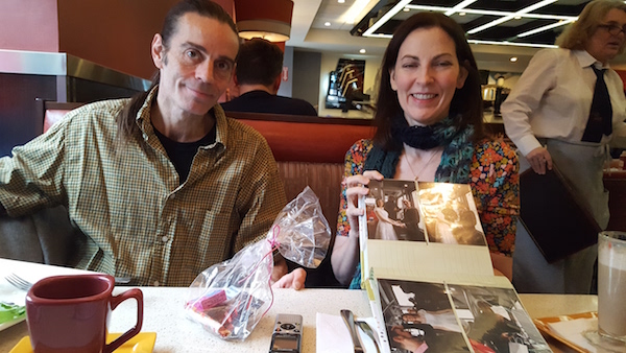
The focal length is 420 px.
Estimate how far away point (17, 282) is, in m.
0.757
